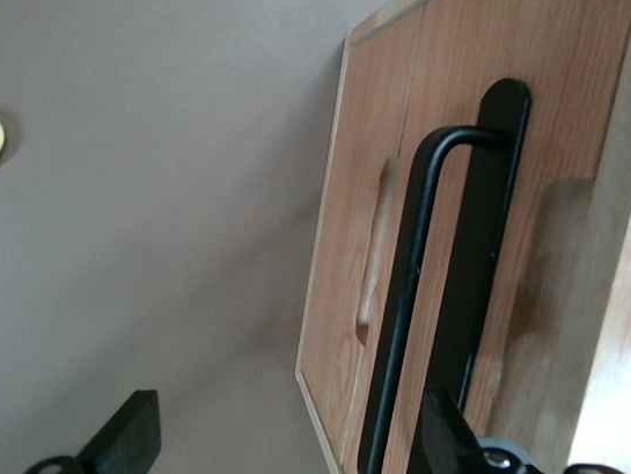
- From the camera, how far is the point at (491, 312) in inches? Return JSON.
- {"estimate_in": 7}
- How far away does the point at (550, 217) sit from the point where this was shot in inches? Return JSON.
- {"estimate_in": 6}
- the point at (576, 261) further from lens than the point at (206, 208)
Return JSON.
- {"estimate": false}
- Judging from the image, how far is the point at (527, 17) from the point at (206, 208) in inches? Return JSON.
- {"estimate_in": 11}
